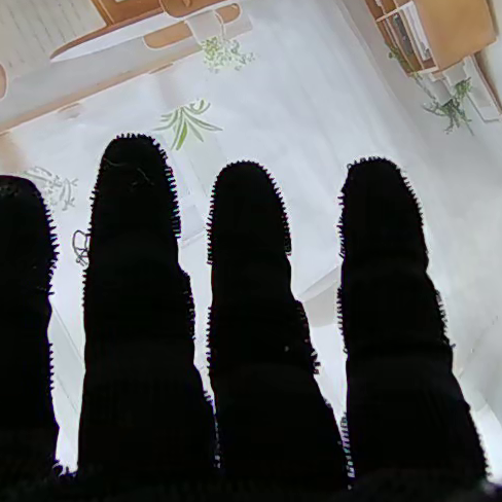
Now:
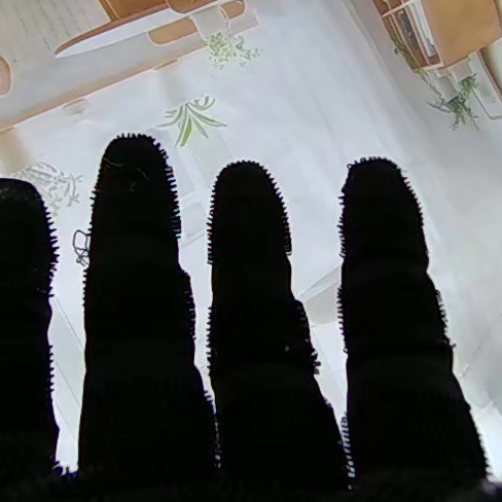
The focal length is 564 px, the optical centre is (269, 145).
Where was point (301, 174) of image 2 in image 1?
[296, 177]
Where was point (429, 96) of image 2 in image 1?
[423, 99]
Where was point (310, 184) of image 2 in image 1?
[304, 187]
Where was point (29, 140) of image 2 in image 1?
[24, 144]
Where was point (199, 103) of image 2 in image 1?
[194, 107]
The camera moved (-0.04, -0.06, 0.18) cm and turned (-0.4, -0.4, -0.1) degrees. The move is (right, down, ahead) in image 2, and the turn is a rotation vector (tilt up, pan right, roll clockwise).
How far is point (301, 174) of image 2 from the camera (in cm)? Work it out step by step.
Match in image 1: (296, 177)
Lens distortion: small
Without the rotation = (296, 177) rotated by (0.4, 0.4, 0.1) degrees = (300, 173)
Parallax in x = 300 - 301 = -1 px, too small to triangulate
Depth: about 79.2 cm
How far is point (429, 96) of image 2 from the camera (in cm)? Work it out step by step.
Match in image 1: (423, 99)
Lens distortion: small
Without the rotation = (423, 99) rotated by (0.4, 0.4, 0.1) degrees = (427, 95)
Parallax in x = 427 - 429 = -2 px, too small to triangulate
Depth: about 99.0 cm
